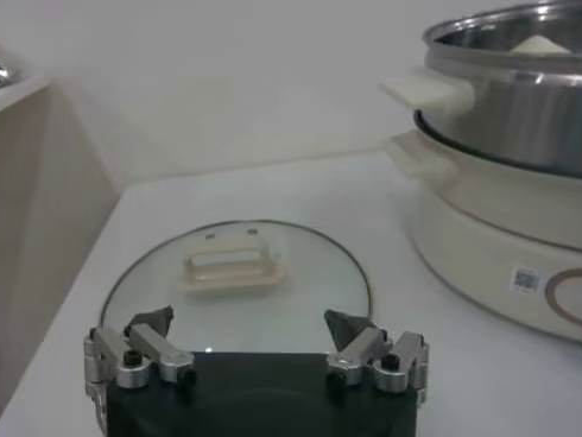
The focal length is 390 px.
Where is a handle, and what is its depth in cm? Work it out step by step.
Position in the image: (428, 92)
Opposite edges: (382, 82), (474, 99)
Span in the image = sqrt((474 - 382)**2 + (99 - 82)**2) = 94 px
Actual span ~ 7.6 cm
Depth = focal length * actual span / span in the image = 390 * 7.6 / 94 = 31.5 cm
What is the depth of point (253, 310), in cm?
39.4
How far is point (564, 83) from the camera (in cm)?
23.0
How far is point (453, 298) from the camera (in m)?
0.368
